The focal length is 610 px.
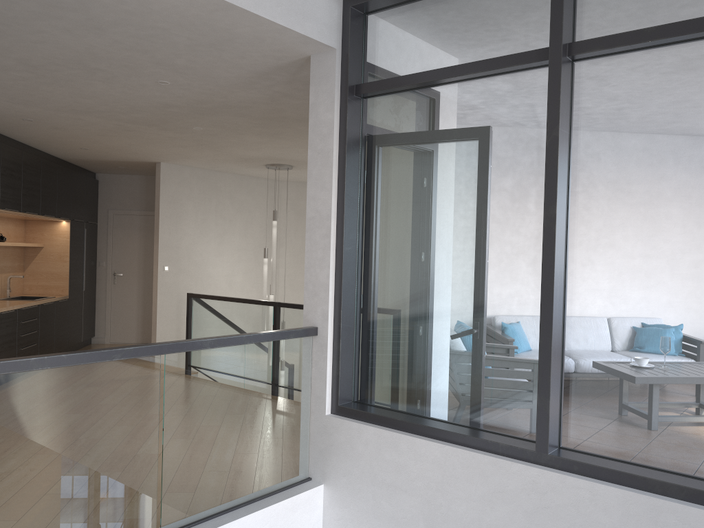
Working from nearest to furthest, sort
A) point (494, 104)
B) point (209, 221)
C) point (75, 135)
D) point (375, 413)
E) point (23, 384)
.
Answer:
point (23, 384)
point (494, 104)
point (375, 413)
point (75, 135)
point (209, 221)

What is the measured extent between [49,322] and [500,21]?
22.7ft

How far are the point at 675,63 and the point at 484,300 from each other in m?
1.34

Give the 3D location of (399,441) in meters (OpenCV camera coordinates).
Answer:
(0.25, 0.93, 3.18)

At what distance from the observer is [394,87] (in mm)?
3349

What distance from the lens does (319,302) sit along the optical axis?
3.55 meters

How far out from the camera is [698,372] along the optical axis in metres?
2.47

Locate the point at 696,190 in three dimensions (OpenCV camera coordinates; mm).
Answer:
(1402, -298, 2483)

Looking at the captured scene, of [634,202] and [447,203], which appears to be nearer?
[634,202]

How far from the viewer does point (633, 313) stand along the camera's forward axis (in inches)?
104

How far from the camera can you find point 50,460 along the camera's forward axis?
2395mm

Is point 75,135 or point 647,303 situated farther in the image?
point 75,135

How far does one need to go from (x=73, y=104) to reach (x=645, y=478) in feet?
15.9

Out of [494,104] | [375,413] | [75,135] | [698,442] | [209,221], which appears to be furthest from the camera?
[209,221]

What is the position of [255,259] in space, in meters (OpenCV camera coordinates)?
(-1.52, -0.07, 9.57)

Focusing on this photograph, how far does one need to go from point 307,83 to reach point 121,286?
6.65 meters

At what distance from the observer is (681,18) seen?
252 centimetres

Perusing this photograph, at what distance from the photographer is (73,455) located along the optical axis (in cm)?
246

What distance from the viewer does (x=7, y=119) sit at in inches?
226

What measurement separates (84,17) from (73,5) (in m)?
0.16

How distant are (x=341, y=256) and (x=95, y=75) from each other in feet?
7.25

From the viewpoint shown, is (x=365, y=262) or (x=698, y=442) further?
(x=365, y=262)

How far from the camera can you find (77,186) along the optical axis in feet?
28.5
